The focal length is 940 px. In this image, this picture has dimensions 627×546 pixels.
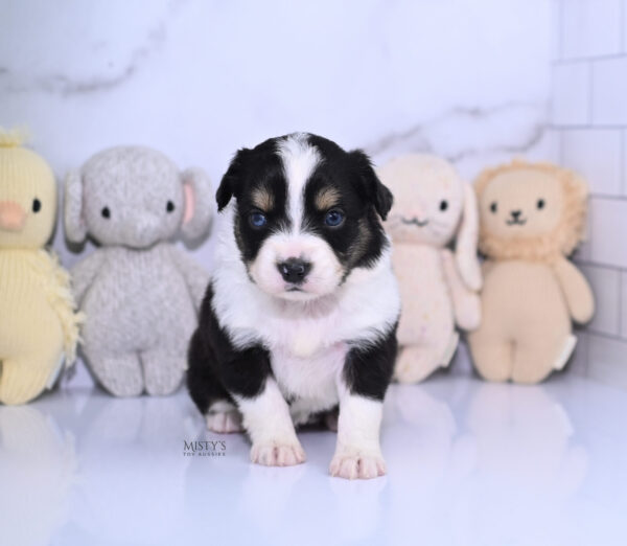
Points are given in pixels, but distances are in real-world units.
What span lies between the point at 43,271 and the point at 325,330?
93 cm

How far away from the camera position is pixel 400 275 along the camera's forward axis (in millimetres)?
2707

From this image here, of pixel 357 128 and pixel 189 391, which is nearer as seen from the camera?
pixel 189 391

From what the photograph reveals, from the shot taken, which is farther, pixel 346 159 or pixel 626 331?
pixel 626 331

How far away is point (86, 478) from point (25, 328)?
698 mm

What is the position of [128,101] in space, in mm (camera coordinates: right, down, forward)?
(-531, -489, 2691)

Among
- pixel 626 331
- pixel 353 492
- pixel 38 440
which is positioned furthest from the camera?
pixel 626 331

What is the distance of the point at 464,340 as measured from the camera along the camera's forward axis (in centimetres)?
292

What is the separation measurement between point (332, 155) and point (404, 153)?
3.56 feet

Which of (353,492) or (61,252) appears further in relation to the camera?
(61,252)

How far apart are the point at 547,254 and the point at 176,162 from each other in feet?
3.68

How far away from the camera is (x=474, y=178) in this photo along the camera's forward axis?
9.75 ft

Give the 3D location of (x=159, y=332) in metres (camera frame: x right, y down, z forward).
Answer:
(-0.42, 0.16, 2.58)

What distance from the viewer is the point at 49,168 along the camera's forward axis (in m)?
2.54

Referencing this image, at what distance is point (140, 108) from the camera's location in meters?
2.70

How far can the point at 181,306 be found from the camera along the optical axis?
2.59 metres

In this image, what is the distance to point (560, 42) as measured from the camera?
296 cm

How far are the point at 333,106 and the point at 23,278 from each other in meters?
1.03

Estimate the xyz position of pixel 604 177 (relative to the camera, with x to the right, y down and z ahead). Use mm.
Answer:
(845, -278, 2730)

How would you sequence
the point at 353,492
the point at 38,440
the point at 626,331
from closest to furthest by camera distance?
the point at 353,492 < the point at 38,440 < the point at 626,331

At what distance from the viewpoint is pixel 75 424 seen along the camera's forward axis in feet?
7.53

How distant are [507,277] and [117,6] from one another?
1.37 m

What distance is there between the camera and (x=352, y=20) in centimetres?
282
